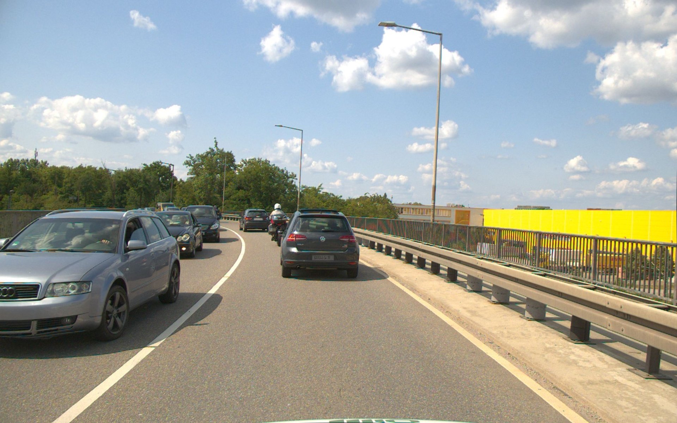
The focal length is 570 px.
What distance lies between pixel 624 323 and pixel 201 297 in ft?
22.8

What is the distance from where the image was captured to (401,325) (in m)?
7.78

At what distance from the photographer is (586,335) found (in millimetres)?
6360

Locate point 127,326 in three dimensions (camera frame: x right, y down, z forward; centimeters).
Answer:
(-255, 133, 669)

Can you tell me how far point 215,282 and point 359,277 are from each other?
3.01 metres

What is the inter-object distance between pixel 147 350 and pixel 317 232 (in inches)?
230

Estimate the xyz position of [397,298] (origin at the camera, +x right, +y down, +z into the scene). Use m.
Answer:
(0.95, 1.53, 10.16)

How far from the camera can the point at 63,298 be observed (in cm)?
600

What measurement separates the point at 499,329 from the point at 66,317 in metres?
5.03

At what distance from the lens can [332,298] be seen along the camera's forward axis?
9.87 metres

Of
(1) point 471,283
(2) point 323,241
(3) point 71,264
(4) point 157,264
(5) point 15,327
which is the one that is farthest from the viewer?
(2) point 323,241

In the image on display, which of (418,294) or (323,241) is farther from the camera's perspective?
(323,241)

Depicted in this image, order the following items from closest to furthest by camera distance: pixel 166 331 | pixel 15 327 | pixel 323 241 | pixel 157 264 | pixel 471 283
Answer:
pixel 15 327, pixel 166 331, pixel 157 264, pixel 471 283, pixel 323 241

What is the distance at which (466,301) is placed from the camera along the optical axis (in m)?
9.33

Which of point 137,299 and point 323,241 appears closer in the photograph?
point 137,299

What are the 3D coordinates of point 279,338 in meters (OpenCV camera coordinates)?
(-0.78, 1.51, 6.91)

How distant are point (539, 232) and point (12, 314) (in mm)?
11436

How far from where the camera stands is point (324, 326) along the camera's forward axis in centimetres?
758

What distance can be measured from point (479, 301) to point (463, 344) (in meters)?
2.67

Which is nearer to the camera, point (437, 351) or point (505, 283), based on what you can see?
point (437, 351)

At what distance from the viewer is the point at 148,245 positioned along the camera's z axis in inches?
294

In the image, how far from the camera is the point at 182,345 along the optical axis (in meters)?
6.51

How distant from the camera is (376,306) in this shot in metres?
9.30
